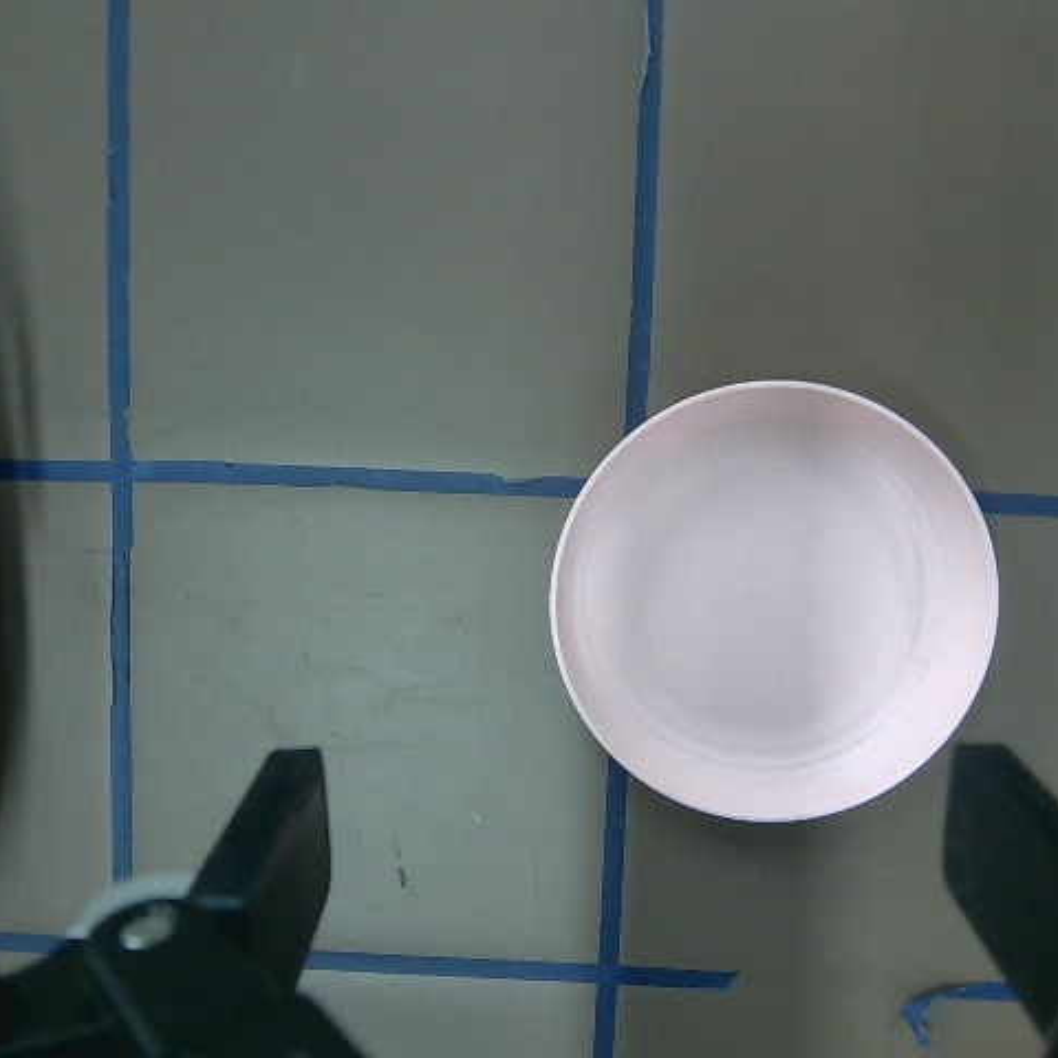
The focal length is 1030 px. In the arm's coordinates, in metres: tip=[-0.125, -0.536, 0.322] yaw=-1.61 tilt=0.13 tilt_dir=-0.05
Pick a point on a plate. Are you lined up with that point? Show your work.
Plate: at (774, 571)
Where the gripper would land: (601, 559)
Gap right in the image ≈ 0.079 m
Gap up in the image ≈ -0.008 m
Image right, in the arm's axes = (cos(yaw), sin(yaw)) = (cos(-1.61), sin(-1.61)) = (-0.039, -0.999)
Image up, in the arm's axes = (-sin(yaw), cos(yaw)) = (0.999, -0.039)
Move = gap right × image right + gap up × image up = 0.079 × (-0.039, -0.999) + (-0.008) × (0.999, -0.039) = (-0.011, -0.079) m
Target = tip + move = (-0.125, -0.536) + (-0.011, -0.079) = (-0.136, -0.615) m
Distance to move = √((-0.011)² + (-0.079)²) = 0.080 m
Lined up (within 0.02 m)? 0.080 ≥ 0.02, so no
